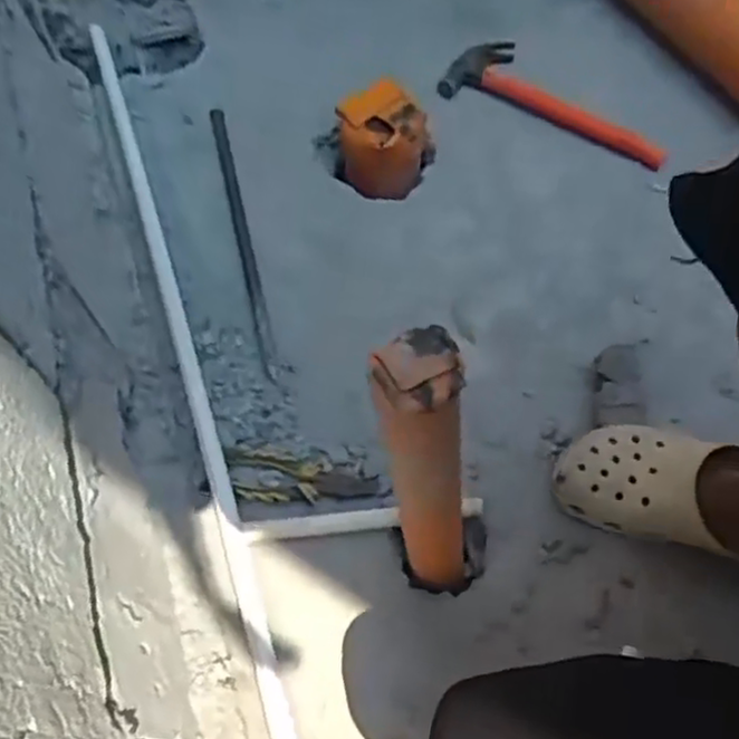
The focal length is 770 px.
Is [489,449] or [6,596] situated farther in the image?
[489,449]

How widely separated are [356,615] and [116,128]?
72.3 cm

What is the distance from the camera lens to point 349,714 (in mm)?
709

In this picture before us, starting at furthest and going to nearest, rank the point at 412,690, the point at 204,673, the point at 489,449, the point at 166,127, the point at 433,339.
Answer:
the point at 166,127, the point at 489,449, the point at 412,690, the point at 204,673, the point at 433,339

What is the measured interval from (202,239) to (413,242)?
26.0 centimetres

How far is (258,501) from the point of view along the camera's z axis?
79.0cm

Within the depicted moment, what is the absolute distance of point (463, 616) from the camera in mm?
756

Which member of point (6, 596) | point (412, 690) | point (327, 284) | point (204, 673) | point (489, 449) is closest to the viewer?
point (6, 596)

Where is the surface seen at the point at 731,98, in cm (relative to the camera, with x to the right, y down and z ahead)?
(47.2, -34.8, 100.9)

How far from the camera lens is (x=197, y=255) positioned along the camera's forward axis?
0.98 metres

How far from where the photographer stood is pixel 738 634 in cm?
68.7

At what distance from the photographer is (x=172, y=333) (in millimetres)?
888

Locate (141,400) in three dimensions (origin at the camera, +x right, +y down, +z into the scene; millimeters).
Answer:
(-228, 34, 794)

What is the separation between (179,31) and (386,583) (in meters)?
0.87

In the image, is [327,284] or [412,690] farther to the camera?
[327,284]

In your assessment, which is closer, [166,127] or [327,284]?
[327,284]

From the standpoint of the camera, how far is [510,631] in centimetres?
74.3

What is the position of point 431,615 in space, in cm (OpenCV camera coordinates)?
(6.4, 25.2, 75.9)

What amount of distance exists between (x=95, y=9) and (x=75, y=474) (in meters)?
0.85

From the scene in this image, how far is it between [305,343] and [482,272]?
9.45 inches

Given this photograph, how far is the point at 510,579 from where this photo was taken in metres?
0.76

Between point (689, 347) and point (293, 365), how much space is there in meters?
0.46

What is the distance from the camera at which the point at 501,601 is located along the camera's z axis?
75.6 centimetres
